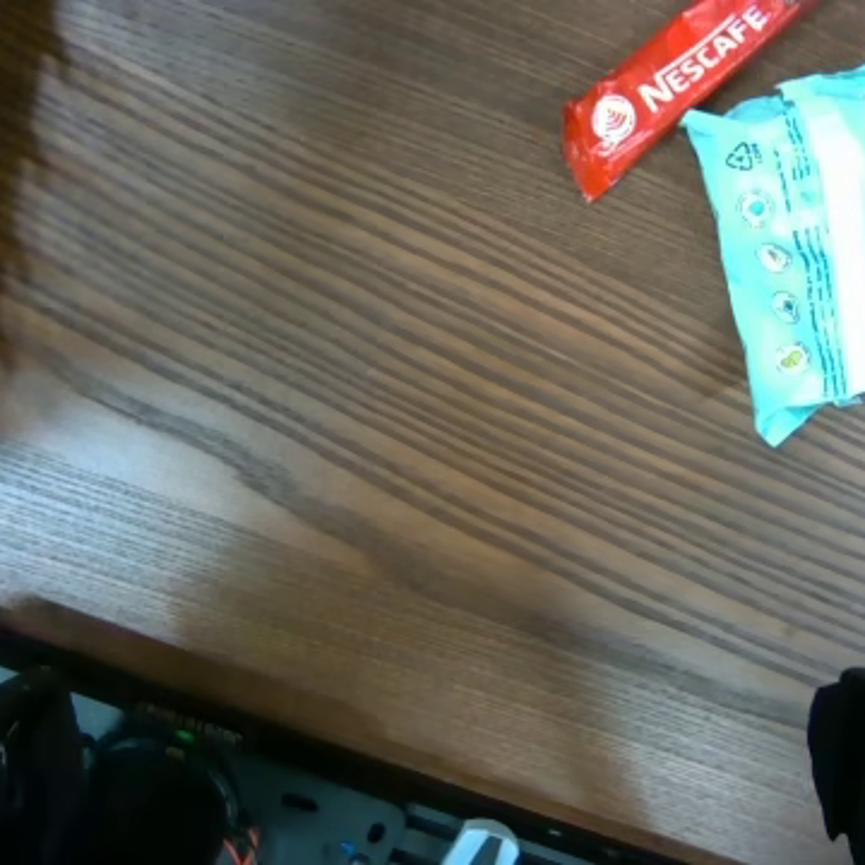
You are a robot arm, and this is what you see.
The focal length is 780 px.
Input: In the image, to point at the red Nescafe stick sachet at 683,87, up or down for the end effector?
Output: Up.
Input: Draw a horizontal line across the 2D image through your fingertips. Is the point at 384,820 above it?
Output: No.
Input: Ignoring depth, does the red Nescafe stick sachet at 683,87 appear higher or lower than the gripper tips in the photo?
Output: Higher.
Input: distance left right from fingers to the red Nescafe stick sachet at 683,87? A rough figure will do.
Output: Right 8 centimetres.
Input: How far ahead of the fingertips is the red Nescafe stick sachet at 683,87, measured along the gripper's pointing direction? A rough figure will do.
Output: About 22 centimetres.
